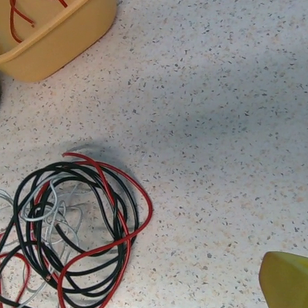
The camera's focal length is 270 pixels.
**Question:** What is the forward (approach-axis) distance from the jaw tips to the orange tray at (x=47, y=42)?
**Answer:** 194 millimetres

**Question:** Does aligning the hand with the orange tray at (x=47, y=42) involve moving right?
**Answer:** no

